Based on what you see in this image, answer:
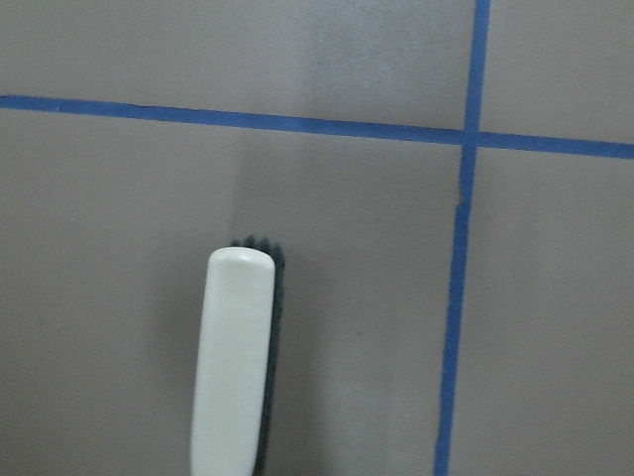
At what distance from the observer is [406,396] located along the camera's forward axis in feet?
1.02

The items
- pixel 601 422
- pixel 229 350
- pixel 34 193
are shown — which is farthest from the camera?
pixel 34 193

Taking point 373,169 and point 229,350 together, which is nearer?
point 229,350

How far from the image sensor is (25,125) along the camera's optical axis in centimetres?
32.6

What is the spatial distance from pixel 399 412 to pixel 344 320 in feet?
0.24

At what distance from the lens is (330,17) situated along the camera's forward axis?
0.31 m

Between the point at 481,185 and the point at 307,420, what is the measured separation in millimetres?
200

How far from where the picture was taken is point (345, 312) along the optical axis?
1.031ft

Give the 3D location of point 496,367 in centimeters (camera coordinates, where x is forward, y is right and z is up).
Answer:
(30.9, 12.0, -8.8)

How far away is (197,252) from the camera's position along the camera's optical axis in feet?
1.05

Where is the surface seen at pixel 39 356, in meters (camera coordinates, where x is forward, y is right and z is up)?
(0.327, -0.200, -0.086)

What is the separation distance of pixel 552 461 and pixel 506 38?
28.6 centimetres

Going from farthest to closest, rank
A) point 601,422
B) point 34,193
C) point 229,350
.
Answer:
point 34,193 > point 601,422 > point 229,350

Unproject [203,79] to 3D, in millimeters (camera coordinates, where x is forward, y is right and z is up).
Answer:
(318, -80, 109)

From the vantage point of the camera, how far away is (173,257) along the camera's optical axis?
1.053 feet

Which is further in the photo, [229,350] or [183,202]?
[183,202]

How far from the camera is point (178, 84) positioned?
1.047ft

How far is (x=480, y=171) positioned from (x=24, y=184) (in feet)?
1.05

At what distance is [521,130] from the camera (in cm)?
30.6

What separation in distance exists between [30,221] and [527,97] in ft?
1.17

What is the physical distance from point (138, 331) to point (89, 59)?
0.641ft

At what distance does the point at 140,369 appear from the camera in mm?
323

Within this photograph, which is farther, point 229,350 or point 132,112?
point 132,112
